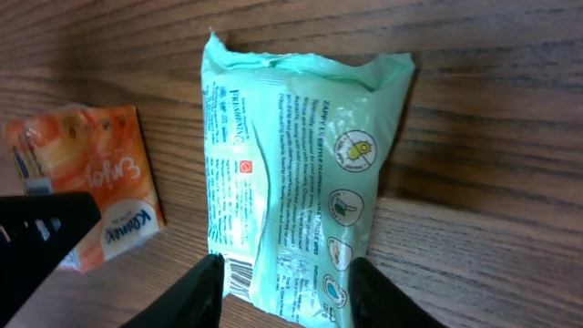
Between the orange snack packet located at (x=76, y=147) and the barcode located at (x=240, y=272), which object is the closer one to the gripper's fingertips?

The barcode

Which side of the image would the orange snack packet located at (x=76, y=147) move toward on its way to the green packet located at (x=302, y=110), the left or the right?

Right

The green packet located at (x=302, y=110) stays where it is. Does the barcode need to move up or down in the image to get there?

Up

